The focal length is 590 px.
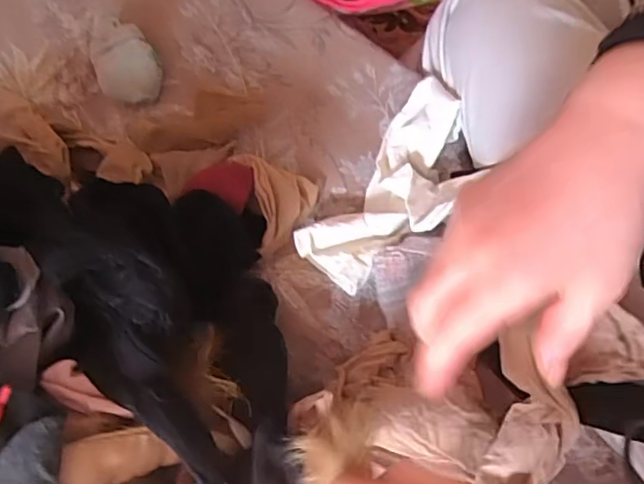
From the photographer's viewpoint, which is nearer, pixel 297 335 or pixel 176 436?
pixel 176 436

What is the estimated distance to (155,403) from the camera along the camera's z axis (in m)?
0.35

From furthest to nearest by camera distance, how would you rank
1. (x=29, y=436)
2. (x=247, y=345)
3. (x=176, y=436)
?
(x=247, y=345) → (x=176, y=436) → (x=29, y=436)

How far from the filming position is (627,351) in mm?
341

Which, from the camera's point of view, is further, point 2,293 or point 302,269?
point 302,269

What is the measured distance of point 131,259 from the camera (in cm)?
34.0

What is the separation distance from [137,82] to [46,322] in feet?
0.82

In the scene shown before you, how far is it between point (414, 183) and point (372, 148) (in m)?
0.07

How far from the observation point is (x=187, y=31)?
56.6 centimetres

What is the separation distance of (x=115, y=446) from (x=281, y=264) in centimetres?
21.1

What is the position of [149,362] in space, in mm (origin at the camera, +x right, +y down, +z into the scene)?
(-105, 73, 352)

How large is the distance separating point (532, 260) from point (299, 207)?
27.6 centimetres

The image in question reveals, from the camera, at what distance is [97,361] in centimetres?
39.7

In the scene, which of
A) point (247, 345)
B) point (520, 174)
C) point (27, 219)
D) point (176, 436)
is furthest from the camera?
point (247, 345)

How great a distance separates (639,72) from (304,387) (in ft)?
1.08

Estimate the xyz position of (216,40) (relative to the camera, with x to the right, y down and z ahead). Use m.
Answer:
(-0.102, -0.193, 0.567)

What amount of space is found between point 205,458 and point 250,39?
1.294ft

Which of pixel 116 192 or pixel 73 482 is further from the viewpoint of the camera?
pixel 116 192

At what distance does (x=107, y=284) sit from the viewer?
344mm

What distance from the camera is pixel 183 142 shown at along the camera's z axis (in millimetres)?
509

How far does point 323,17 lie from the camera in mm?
577

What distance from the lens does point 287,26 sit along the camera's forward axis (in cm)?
58.1

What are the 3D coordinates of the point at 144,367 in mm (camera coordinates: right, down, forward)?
(-108, 76, 351)
